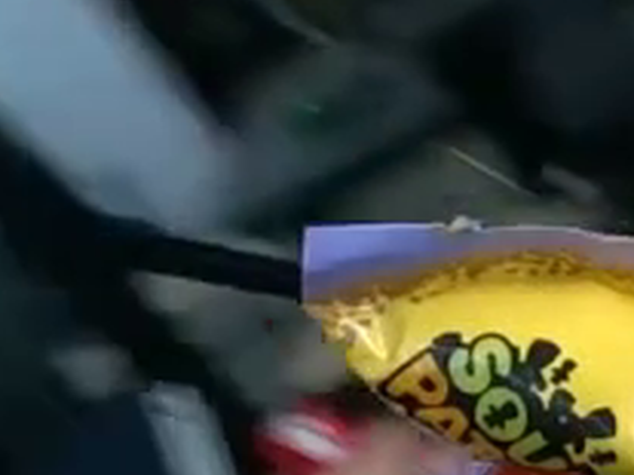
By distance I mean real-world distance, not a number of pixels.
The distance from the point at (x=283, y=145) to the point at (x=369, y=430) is 0.62 m.
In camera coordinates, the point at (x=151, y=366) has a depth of 0.74 m.
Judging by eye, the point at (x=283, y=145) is 1.31 m from the camera.
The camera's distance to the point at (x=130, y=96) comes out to 3.78 m.
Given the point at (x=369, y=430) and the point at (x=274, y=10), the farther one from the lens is the point at (x=274, y=10).
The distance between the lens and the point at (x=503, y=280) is 0.09 m.
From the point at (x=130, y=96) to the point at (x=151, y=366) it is 3.13 m.
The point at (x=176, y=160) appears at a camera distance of 3.85 m.
